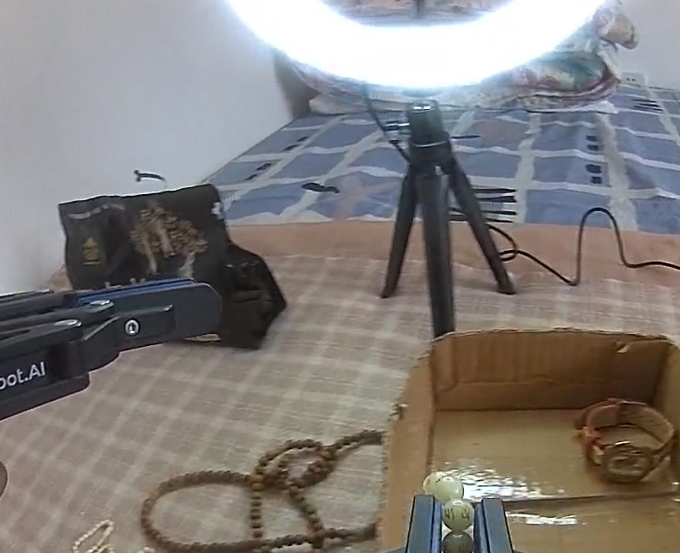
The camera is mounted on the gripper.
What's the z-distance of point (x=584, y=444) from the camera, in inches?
Roughly 11.0in

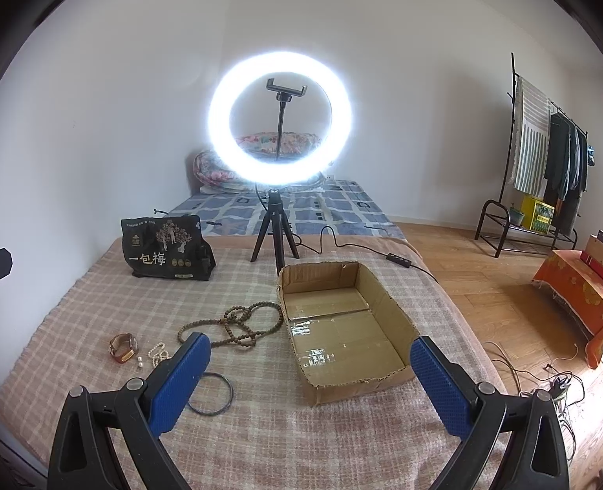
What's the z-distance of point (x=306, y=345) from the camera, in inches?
Roughly 13.9in

